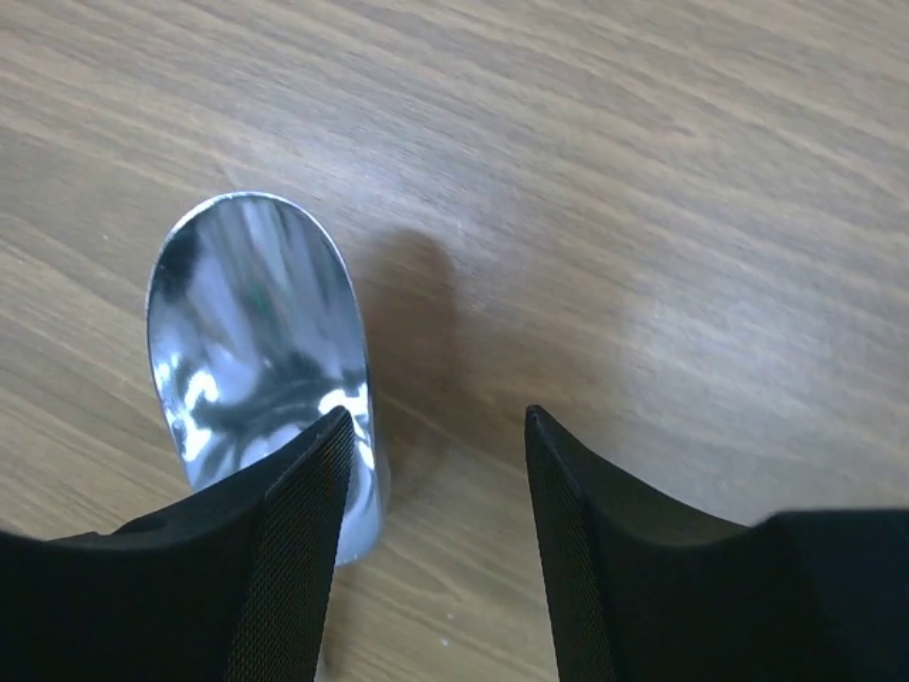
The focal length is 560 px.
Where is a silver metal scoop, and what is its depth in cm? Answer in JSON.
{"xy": [257, 340], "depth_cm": 13.8}
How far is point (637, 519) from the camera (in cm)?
7.4
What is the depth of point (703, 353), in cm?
16.7
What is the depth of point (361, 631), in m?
0.206
